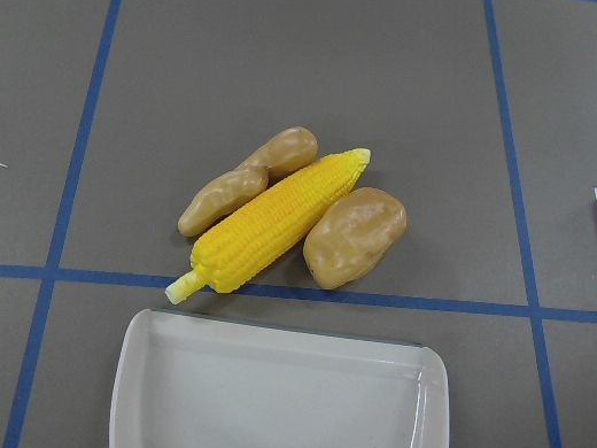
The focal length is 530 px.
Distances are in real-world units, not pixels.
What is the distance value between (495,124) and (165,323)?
1.197 ft

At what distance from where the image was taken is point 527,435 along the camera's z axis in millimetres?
402

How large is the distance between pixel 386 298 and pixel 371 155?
138mm

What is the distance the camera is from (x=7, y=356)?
0.381 metres

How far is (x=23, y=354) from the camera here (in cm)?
38.3

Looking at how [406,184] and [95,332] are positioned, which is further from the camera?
[406,184]

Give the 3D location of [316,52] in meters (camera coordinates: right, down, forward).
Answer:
(0.018, -0.172, 0.542)

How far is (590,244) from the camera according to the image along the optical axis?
484 mm

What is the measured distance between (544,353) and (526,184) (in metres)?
0.160

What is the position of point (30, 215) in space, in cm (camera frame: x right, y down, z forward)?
(-21.6, -0.7, 43.0)

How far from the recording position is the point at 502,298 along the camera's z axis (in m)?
0.450

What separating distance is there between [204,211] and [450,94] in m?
0.283

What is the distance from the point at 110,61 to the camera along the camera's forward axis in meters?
0.506

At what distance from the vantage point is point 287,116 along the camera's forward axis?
0.503 metres

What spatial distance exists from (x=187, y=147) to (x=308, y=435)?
262mm

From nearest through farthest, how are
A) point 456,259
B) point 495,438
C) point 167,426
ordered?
point 167,426
point 495,438
point 456,259

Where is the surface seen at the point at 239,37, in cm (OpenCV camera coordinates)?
(-5.9, -18.5, 53.9)

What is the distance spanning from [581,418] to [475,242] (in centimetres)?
16.1

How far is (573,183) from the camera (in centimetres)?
51.2

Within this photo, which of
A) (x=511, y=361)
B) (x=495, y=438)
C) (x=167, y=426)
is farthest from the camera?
(x=511, y=361)

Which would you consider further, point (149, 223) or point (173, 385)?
point (149, 223)

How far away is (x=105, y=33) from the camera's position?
20.44 inches

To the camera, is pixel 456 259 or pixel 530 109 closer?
pixel 456 259
